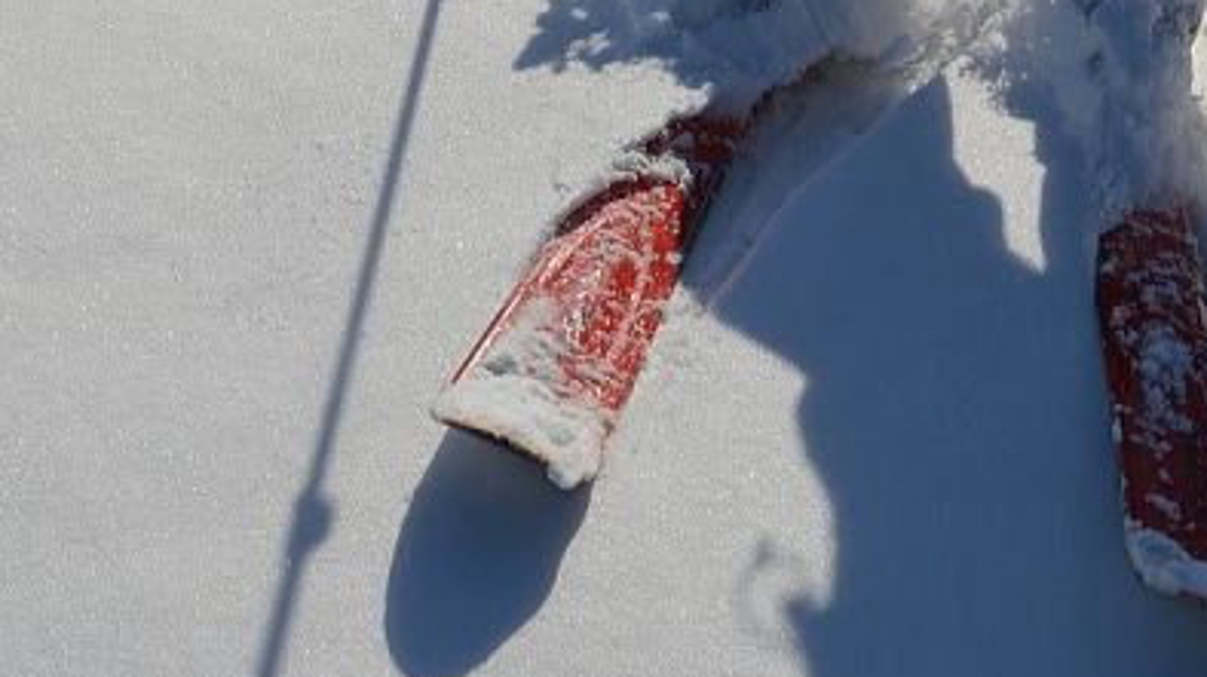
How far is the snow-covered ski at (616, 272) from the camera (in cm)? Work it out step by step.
Edges: (751, 105), (559, 488)
True size ≈ 37.8 cm
Size in the image = sqrt((751 - 559)^2 + (488 - 105)^2) = 428 px
Focal length ≈ 1870 px
Distance from the camera = focal length * true size / size in the image = 1870 * 37.8 / 428 = 165.2 cm
